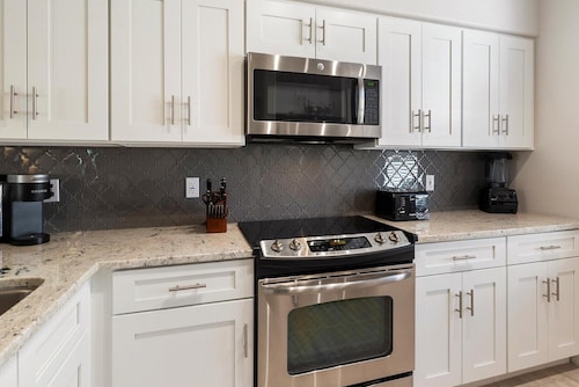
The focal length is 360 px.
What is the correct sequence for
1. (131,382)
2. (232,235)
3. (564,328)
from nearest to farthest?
(131,382) → (232,235) → (564,328)

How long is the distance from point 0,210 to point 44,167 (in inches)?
12.6

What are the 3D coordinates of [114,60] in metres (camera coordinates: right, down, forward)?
(-0.82, -0.62, 1.69)

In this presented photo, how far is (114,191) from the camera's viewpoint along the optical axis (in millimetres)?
2041

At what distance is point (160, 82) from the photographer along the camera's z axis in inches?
69.1

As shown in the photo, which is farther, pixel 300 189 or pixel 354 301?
pixel 300 189

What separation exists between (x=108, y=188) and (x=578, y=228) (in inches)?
112

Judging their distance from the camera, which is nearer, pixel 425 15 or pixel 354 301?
pixel 354 301

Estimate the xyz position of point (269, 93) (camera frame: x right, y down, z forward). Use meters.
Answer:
(-0.10, -0.52, 1.83)

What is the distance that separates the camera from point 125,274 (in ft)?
4.75

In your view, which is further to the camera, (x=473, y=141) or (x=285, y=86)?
(x=473, y=141)

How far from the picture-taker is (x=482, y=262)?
6.43 feet

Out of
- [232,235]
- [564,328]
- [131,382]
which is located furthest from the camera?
[564,328]

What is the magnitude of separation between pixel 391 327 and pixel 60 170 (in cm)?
191

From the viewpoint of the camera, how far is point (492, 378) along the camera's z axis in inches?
82.6

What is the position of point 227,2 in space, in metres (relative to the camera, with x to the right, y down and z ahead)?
(-0.31, -0.97, 1.80)

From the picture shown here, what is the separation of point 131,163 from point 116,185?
15cm

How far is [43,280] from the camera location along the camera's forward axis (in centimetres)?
121

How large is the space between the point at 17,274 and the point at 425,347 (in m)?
1.82

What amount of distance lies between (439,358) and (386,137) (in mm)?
1259

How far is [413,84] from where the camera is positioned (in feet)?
7.06

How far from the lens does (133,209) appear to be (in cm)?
207

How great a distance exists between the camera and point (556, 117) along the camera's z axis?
2.33 m
